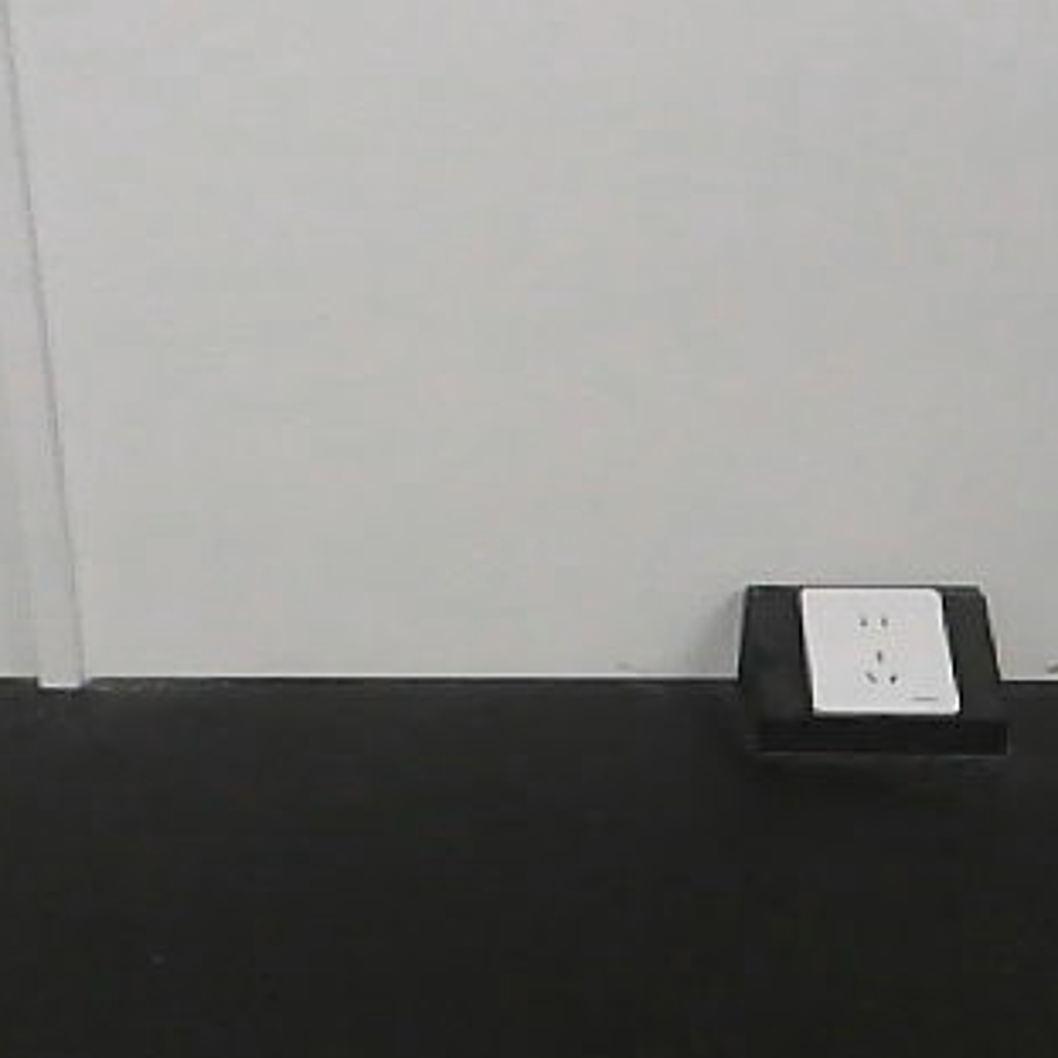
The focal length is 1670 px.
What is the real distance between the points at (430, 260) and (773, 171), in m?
0.200
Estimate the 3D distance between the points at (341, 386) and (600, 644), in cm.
23.5
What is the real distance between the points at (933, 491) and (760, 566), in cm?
11.4
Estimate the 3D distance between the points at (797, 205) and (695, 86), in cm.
8.9
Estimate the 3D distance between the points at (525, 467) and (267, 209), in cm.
21.7
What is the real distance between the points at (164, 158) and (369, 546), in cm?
26.3
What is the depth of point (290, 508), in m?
1.034
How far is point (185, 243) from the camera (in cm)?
96.1
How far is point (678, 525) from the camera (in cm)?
103.4
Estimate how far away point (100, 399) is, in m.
1.000
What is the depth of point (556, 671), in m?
1.077
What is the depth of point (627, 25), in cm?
91.0
